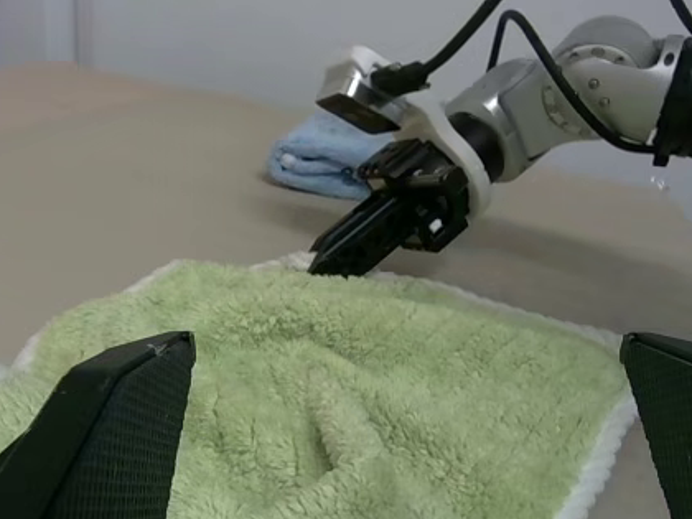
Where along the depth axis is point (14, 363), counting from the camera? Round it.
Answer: Roughly 22 cm.
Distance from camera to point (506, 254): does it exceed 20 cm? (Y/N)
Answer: Y.
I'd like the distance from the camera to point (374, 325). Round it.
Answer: Roughly 26 cm.
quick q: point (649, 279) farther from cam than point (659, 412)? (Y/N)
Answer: Y.
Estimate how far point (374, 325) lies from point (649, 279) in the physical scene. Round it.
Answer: Roughly 22 cm.
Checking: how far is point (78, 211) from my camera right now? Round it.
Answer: Roughly 36 cm.
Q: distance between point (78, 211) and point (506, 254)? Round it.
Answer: Roughly 25 cm.
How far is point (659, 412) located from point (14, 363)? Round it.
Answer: Roughly 21 cm.
